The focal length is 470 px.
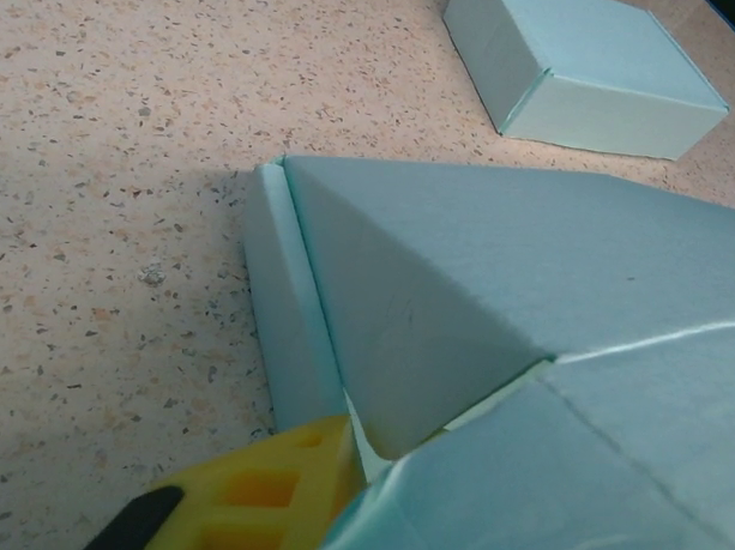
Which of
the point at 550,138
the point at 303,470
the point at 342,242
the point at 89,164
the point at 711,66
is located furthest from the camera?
the point at 711,66

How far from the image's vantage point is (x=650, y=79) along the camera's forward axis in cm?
26.1

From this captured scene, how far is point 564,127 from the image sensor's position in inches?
10.07

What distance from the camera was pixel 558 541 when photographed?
0.042 metres

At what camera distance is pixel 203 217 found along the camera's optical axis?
16.1 cm

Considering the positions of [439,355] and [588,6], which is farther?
[588,6]

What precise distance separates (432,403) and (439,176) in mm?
78

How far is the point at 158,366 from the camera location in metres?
0.131

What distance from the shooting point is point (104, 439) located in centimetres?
11.7

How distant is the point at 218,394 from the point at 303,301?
1.87 inches

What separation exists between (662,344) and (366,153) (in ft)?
0.527

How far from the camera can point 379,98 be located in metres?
0.230

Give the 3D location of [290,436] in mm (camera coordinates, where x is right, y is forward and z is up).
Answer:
(-13, 80, -28)

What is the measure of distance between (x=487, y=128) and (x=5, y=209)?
0.216m

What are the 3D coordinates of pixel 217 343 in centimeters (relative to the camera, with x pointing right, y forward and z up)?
(-4.5, 14.0, -2.1)

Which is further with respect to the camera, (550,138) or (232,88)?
(550,138)

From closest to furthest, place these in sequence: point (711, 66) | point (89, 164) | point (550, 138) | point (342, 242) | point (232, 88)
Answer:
point (342, 242) < point (89, 164) < point (232, 88) < point (550, 138) < point (711, 66)

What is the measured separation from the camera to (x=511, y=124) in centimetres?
24.6

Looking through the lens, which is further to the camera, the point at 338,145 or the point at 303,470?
the point at 338,145

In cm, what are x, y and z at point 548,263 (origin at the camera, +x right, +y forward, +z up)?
(3.2, 8.4, 0.2)

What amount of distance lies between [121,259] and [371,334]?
95 millimetres

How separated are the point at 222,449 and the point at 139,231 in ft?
0.243

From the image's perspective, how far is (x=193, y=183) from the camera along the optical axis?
0.166 meters
